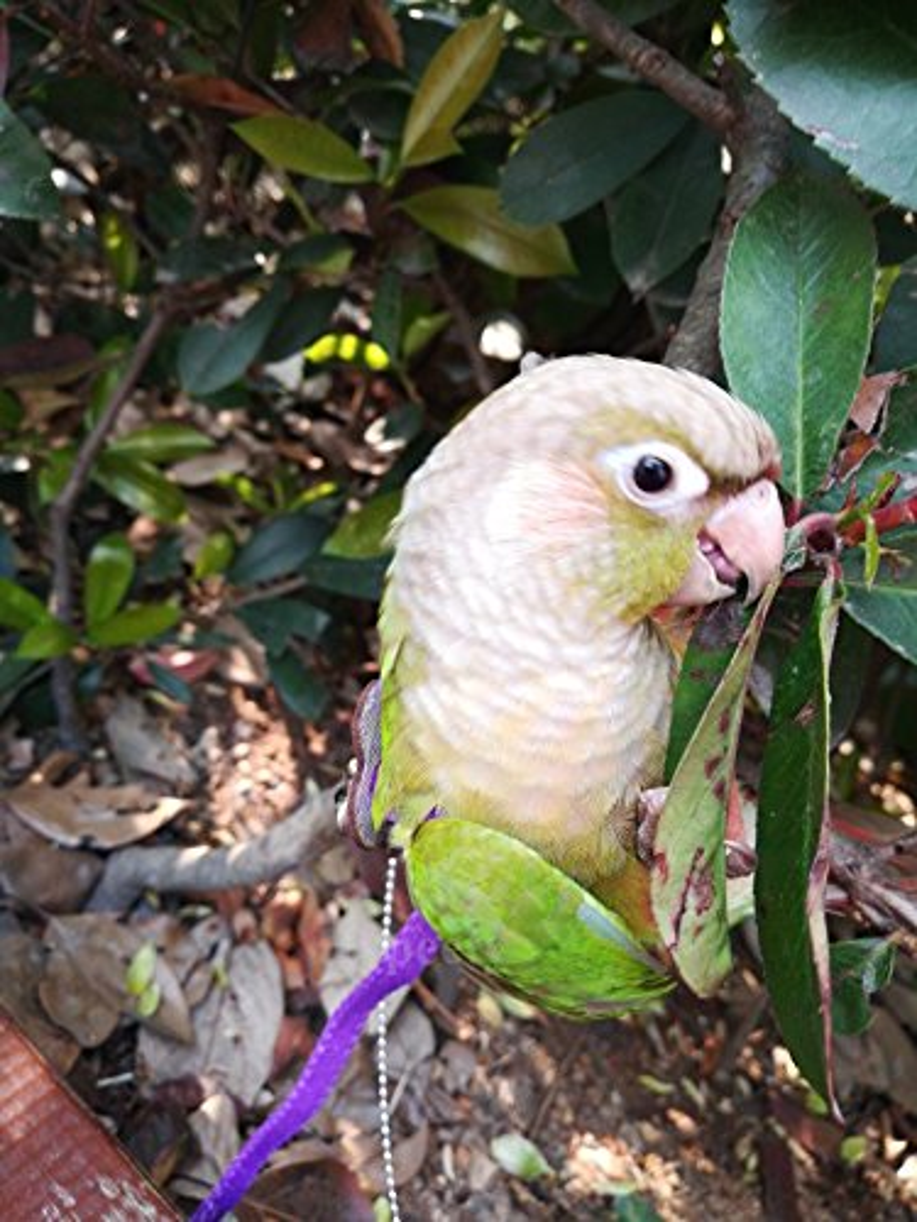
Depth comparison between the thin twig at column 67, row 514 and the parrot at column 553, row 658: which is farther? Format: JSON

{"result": "thin twig"}

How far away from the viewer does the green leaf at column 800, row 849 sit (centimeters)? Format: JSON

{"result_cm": 33.9}

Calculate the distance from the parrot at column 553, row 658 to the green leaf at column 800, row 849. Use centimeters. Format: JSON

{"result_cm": 6.1}

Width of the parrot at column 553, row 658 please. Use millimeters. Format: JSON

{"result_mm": 54}

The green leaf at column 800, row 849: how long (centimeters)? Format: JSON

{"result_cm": 8.4}

